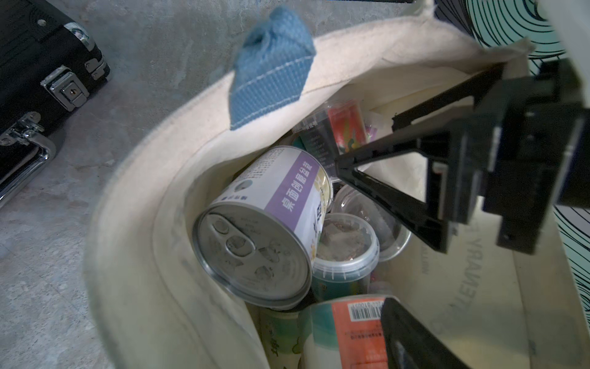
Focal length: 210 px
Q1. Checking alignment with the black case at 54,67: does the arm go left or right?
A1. Left, I think.

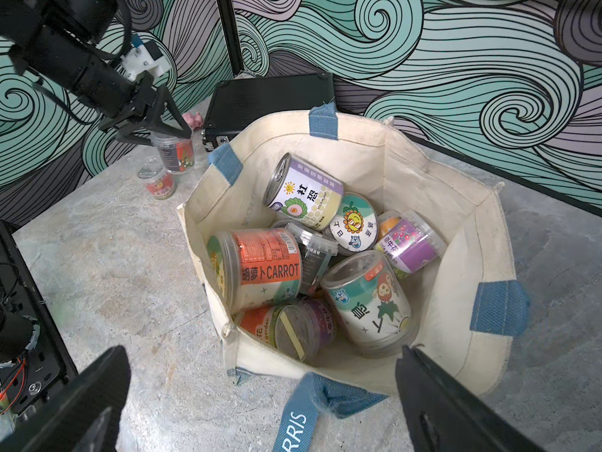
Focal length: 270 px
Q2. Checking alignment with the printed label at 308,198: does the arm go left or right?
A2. Right, I think.

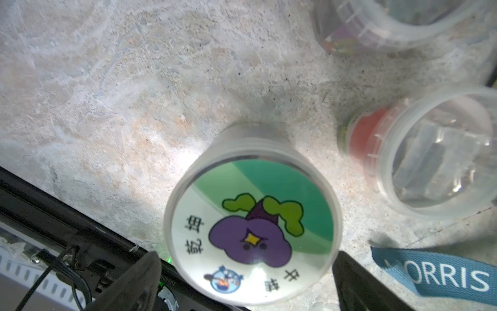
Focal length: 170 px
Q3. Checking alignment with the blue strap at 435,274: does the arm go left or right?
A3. Right, I think.

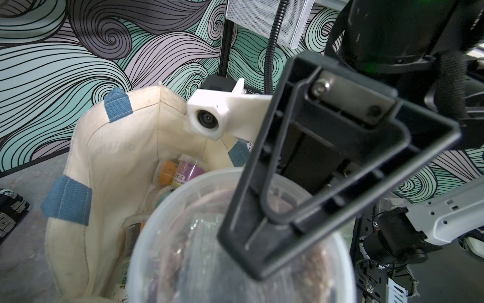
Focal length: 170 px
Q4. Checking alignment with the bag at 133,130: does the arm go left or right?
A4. Left, I think.

